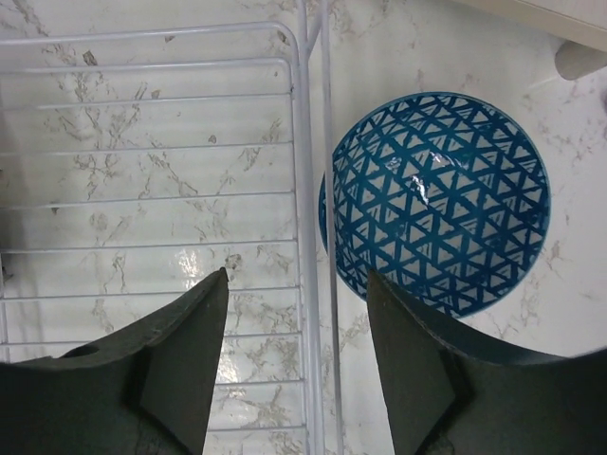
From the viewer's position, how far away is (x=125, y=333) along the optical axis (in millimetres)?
88

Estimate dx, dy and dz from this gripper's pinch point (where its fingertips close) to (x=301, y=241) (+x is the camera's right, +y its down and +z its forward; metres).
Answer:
(0.002, -0.012, 0.100)

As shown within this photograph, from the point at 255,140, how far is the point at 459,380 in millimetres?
208

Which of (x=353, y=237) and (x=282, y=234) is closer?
(x=353, y=237)

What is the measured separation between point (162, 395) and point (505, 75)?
0.26 m

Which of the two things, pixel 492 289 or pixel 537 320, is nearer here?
pixel 492 289

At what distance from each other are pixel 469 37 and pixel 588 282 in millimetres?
180

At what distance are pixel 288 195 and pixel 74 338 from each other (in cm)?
18.2

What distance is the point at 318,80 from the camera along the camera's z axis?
240 mm

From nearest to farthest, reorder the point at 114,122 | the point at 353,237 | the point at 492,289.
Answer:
the point at 492,289, the point at 353,237, the point at 114,122

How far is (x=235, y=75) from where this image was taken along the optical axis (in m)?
0.24

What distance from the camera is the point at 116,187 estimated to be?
25.0cm

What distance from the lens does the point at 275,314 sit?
0.25 m

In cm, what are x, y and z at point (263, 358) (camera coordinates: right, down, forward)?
(-2.7, 9.0, 25.6)

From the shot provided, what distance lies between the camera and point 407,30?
0.24m

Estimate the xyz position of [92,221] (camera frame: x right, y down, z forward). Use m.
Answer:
(-0.143, -0.005, 0.252)

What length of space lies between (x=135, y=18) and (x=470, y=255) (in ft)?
0.86

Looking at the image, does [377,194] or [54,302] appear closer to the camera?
[377,194]

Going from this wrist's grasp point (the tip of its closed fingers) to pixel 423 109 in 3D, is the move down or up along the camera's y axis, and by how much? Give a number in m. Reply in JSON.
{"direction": "up", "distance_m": 0.082}

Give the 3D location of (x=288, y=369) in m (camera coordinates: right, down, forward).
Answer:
(-0.009, 0.098, 0.257)

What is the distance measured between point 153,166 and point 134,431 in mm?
209

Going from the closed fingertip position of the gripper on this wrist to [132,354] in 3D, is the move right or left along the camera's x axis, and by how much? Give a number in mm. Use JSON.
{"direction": "left", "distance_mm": 30}

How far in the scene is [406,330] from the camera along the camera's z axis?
0.306 feet

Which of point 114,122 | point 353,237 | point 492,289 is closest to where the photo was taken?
point 492,289

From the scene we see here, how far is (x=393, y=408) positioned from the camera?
0.11m

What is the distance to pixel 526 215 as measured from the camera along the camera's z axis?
19.4cm

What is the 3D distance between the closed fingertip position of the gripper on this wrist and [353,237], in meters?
0.08
